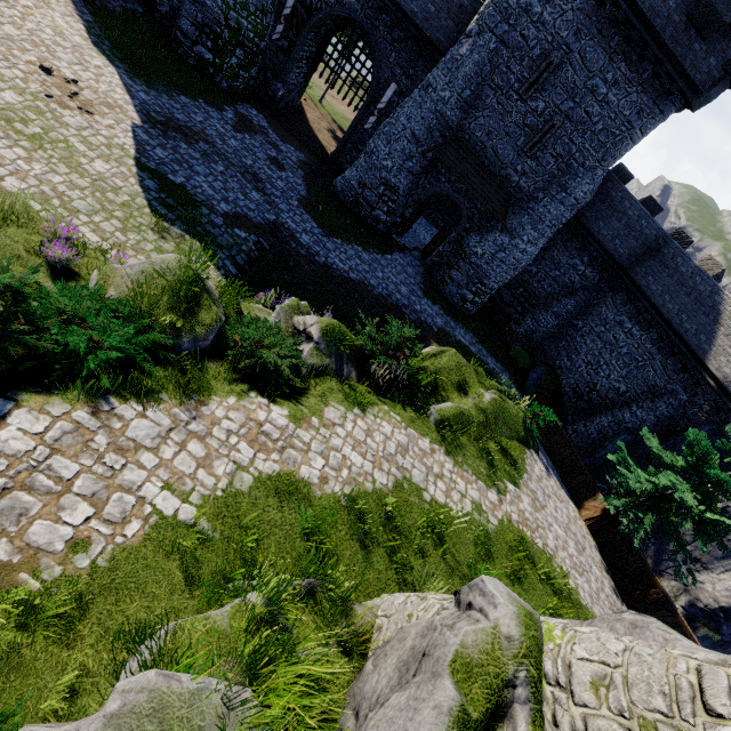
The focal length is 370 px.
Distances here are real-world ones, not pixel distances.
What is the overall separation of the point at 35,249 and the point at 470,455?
12221mm

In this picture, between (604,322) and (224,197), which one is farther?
(604,322)

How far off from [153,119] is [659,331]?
26814 millimetres

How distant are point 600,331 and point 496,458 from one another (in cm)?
1613

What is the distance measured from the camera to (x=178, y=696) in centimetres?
306

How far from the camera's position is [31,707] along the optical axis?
337cm

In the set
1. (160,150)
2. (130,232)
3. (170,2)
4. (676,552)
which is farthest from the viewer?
(170,2)

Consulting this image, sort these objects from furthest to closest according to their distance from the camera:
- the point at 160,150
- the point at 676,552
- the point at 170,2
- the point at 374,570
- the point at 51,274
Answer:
the point at 170,2 → the point at 676,552 → the point at 160,150 → the point at 51,274 → the point at 374,570

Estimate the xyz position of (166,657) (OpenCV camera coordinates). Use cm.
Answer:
(-204, 298, 374)

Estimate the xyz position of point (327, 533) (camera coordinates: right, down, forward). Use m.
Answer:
(-0.68, 3.00, 6.52)

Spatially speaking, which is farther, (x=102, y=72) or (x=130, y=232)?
(x=102, y=72)

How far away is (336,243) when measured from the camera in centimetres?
1852

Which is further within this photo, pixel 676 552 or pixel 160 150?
pixel 676 552

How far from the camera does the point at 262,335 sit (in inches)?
316

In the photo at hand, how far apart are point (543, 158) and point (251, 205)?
15370 millimetres

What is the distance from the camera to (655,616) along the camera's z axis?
14.1 m

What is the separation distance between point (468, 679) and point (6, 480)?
5.47 metres

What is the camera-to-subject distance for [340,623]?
5551 mm

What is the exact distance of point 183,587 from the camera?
4789 mm

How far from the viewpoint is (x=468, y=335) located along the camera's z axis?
22.6 m

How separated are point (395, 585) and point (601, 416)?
1924cm

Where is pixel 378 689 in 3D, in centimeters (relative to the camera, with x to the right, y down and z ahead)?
(14, 345, 390)

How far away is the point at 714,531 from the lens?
561 inches
